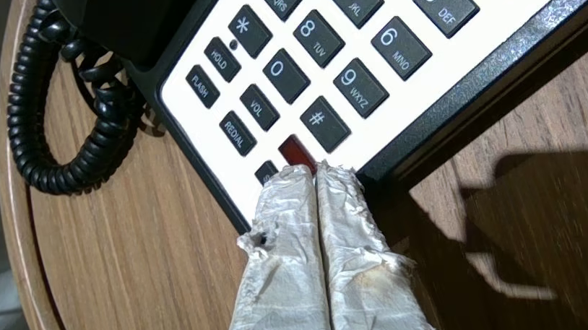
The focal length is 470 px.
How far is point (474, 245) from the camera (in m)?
0.160
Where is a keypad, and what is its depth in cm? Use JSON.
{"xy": [329, 55], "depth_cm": 13.7}
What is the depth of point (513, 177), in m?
0.153
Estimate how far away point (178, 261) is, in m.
0.219
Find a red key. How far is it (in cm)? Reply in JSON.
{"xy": [295, 152], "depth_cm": 14.9}
